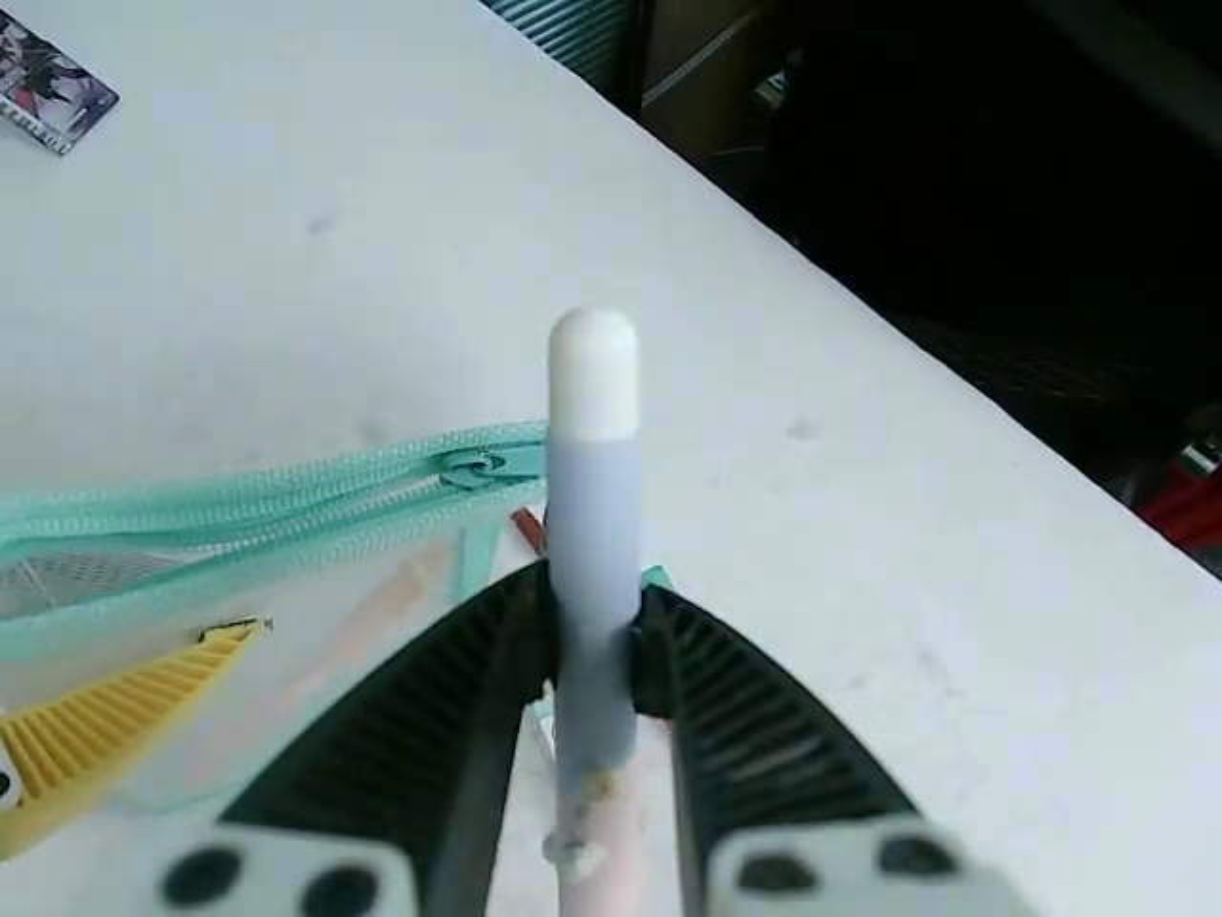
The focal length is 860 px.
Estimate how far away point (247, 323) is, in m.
0.408
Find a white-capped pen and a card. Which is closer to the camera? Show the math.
White-capped pen: pixel (594, 480), depth ≈ 12.7 cm
Card: pixel (42, 98), depth ≈ 42.0 cm
Compare the depths: 12.7 < 42.0
Closer: white-capped pen
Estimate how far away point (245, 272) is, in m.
0.419
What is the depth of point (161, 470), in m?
0.369
